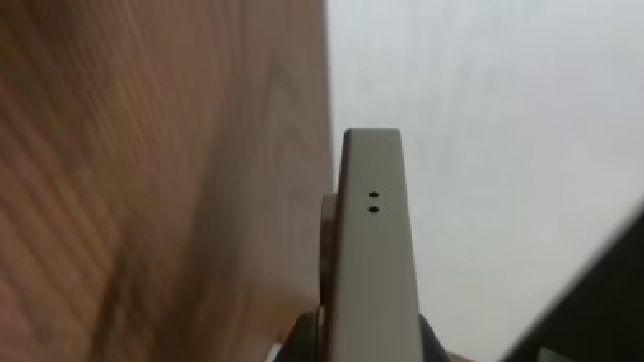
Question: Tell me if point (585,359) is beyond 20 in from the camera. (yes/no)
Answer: Yes

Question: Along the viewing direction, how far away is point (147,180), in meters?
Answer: 0.343

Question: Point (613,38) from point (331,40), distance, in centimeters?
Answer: 26.7

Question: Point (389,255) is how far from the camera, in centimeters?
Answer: 9.0

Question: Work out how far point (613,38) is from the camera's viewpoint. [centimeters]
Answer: 39.6

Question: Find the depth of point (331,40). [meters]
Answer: 0.544

